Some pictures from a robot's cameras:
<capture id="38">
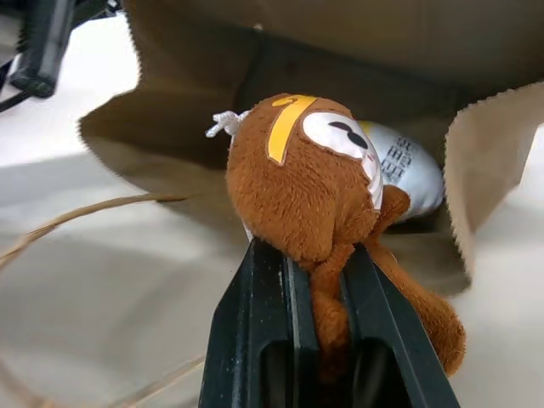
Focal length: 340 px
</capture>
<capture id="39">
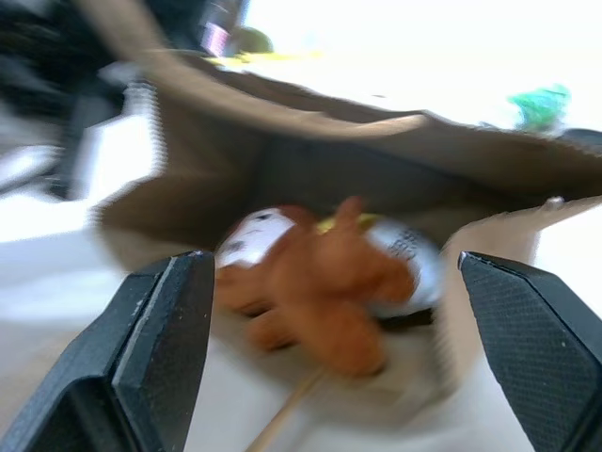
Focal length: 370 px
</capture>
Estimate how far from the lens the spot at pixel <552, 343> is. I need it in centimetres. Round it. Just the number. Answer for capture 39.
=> 6
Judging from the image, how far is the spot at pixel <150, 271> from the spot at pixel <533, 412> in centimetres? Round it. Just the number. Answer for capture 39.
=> 8
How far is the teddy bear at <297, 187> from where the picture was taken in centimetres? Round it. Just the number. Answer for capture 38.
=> 7
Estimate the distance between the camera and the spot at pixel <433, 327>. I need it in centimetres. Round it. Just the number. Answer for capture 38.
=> 7
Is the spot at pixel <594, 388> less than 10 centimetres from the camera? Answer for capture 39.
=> Yes
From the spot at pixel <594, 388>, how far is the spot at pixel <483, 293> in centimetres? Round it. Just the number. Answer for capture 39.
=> 3
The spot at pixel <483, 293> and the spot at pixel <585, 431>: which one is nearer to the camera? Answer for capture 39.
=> spot at pixel <585, 431>
